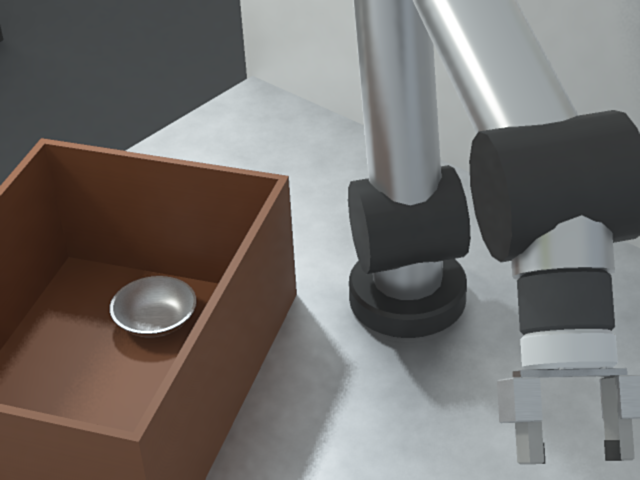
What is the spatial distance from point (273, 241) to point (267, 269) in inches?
1.22

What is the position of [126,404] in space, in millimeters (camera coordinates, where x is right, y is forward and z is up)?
(-206, 1335, -175)

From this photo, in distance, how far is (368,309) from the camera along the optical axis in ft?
4.579

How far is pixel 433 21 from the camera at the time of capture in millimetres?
1065

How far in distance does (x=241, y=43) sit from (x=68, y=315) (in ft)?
6.243

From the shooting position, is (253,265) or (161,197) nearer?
(253,265)

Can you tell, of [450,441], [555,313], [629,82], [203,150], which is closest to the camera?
[555,313]

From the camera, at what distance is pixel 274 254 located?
53.46 inches

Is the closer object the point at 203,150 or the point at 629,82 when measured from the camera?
the point at 629,82

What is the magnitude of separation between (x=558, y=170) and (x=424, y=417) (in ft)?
1.480

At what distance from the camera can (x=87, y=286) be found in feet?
4.891

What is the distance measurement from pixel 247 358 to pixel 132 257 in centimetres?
25.4

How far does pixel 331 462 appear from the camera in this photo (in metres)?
1.264

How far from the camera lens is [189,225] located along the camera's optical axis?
144.2 cm

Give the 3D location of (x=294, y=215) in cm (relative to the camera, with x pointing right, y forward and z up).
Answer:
(-3.2, 158.8, 3.1)

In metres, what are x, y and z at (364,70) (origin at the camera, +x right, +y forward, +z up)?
(0.046, 1.291, 0.174)

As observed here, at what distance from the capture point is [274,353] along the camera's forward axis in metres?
1.392

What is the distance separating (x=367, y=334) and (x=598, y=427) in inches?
10.88

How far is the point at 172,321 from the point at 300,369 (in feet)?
0.543

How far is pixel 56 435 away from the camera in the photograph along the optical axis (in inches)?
43.22

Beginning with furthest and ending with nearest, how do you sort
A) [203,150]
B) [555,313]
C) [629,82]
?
[203,150]
[629,82]
[555,313]

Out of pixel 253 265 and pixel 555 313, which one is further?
pixel 253 265

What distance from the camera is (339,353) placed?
4.553ft
